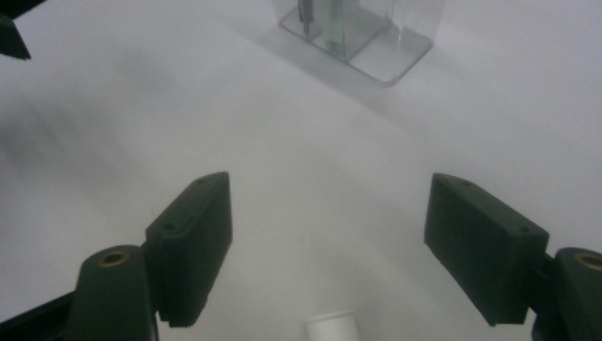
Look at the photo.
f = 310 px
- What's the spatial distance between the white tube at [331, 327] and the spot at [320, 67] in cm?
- The segment joining the white tube at [331, 327] and the spot at [320, 67] has a length of 18.9 centimetres.
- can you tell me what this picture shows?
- a robot gripper's two dark fingers are open over a pale surface, with a see-through divided holder at the top and a white object partly in view at the bottom.
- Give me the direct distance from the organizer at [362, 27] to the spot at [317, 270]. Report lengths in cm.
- From the organizer at [362, 27] to the spot at [317, 270] it is 15.6 centimetres.
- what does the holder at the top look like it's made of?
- clear plastic
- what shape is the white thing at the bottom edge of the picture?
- roughly cylindrical
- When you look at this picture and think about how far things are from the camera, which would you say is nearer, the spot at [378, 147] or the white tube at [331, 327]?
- The nearer to the camera, of the spot at [378, 147] and the white tube at [331, 327], is the white tube at [331, 327].
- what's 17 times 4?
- 68
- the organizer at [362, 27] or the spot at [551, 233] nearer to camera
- In the comparison between the organizer at [362, 27] and the spot at [551, 233], the closer to the camera is the spot at [551, 233].
